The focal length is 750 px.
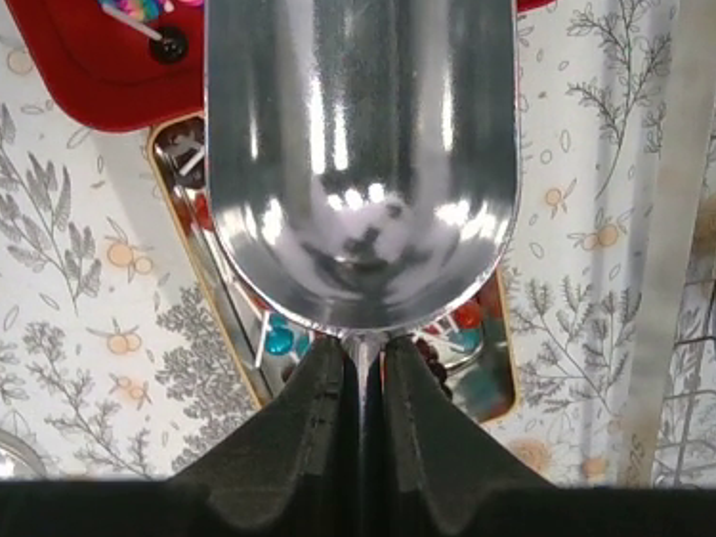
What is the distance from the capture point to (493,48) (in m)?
0.13

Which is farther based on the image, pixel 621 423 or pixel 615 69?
pixel 621 423

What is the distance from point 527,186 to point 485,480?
291 mm

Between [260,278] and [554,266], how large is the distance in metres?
0.27

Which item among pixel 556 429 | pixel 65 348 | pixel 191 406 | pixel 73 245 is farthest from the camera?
pixel 556 429

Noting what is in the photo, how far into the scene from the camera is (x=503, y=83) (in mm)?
132

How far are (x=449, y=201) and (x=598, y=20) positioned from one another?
22.9cm

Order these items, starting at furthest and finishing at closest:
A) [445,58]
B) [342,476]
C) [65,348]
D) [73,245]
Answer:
1. [65,348]
2. [73,245]
3. [445,58]
4. [342,476]

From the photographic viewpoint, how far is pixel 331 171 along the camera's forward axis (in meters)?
0.13

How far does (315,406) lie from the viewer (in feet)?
0.34

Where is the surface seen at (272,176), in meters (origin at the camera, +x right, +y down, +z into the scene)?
(-0.015, -0.016, 0.133)

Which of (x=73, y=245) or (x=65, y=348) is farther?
(x=65, y=348)

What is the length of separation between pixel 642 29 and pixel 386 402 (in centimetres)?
28.0

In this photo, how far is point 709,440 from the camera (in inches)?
18.07

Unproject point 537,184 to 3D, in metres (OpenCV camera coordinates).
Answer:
(0.086, -0.040, 0.356)

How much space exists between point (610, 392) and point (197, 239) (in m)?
0.26

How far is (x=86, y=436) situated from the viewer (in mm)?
374

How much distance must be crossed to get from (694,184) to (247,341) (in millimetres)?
210

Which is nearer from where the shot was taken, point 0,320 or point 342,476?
point 342,476

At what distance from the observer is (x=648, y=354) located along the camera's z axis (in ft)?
1.17

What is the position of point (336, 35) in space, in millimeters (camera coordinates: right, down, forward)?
(-4, -40, 129)

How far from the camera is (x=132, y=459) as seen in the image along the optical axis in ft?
1.27

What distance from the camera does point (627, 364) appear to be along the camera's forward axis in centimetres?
43.3
